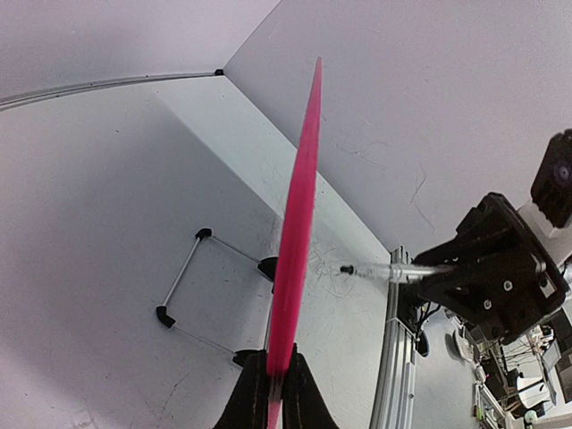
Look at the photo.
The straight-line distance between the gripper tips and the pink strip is 55 millimetres.
